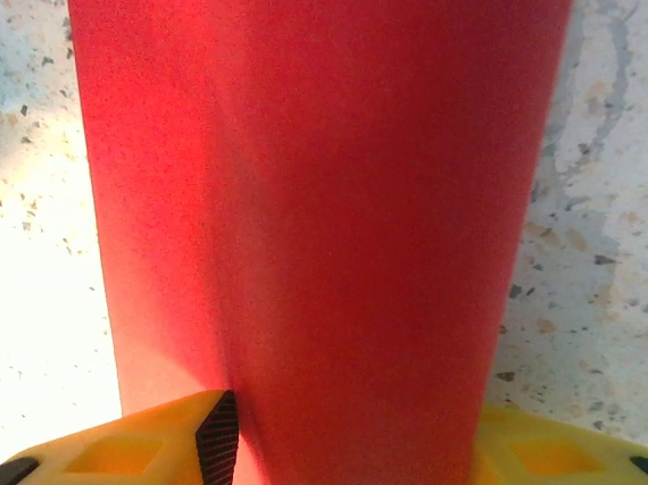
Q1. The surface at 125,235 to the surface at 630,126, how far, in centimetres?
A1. Estimated: 9.0 centimetres.

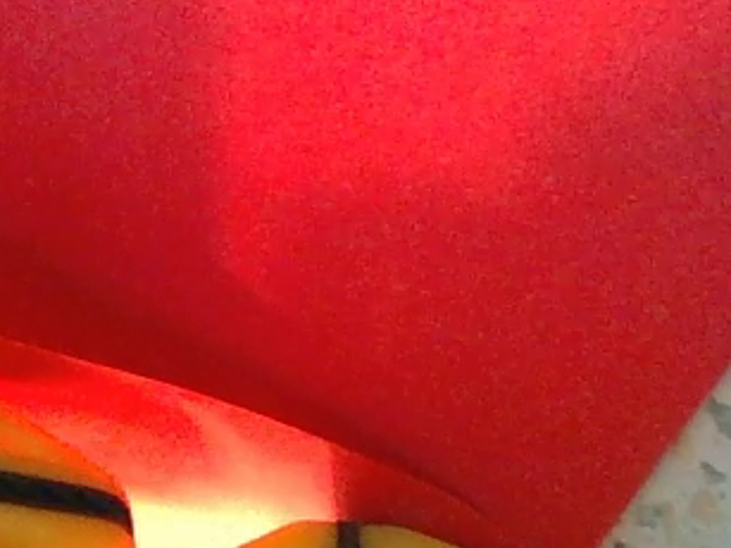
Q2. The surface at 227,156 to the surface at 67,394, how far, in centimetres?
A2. Estimated: 4.0 centimetres.

